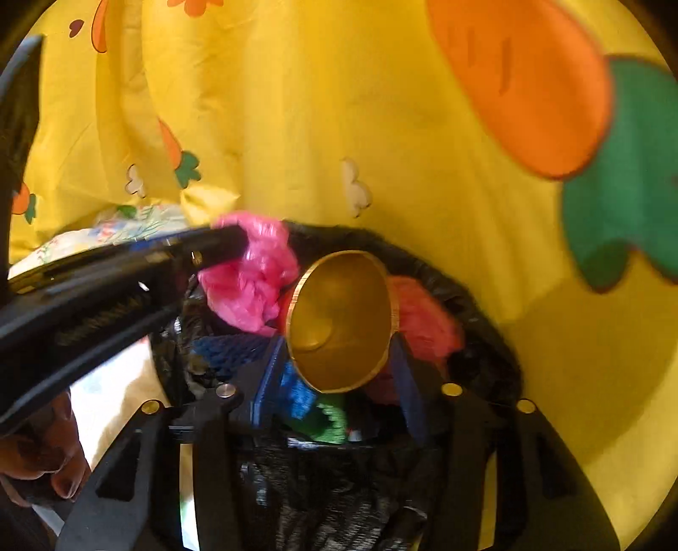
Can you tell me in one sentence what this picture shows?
A black gripper holds a round, gold-coloured cup-like object over a black-bag-lined container with colourful crumpled items inside, against a yellow patterned cloth.
Is it more than 0.067m from the camera to the red crumpled wrapper at <424, 317>? (yes/no)
yes
In this picture, how far from the camera is the trash bag at <489, 342>? Give it in metres. Leave out the unit.
0.16
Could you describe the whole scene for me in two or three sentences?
A black gripper is holding a hollow gold-coloured item above a container lined with a shiny black plastic bag, which has crumpled pink, red, blue and green things in it. Behind it hangs a bright yellow cloth printed with orange and green carrot-like shapes. Part of a hand can be seen at the left edge, near another black piece of equipment.
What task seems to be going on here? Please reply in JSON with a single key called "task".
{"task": "putting a gold-coloured cup-like item into a bin lined with a black bag"}
please estimate depth for the point at <270, 120>
Give it in metres. Leave out the unit.
0.29
